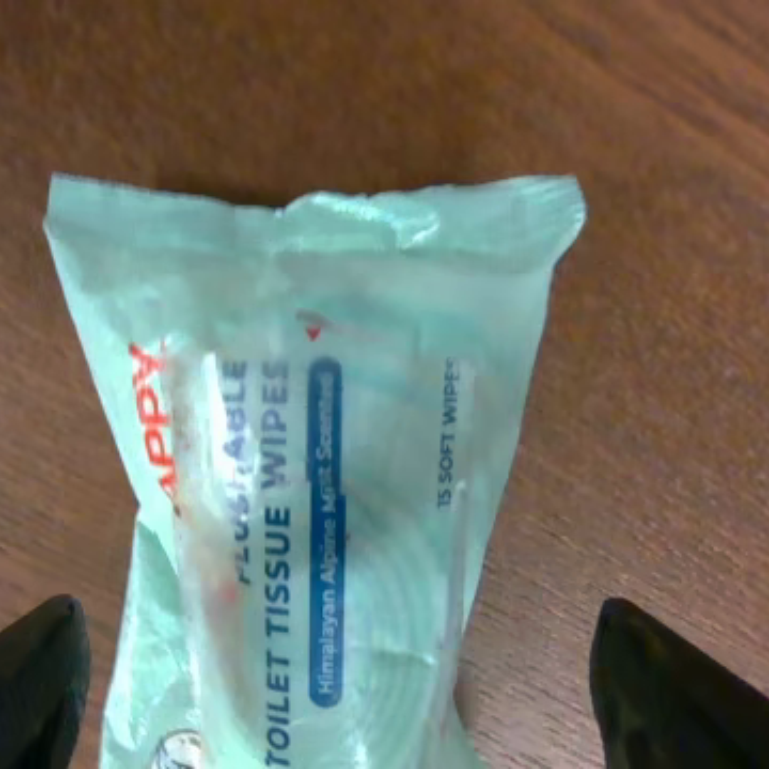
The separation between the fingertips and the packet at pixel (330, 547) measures 1.7 centimeters.
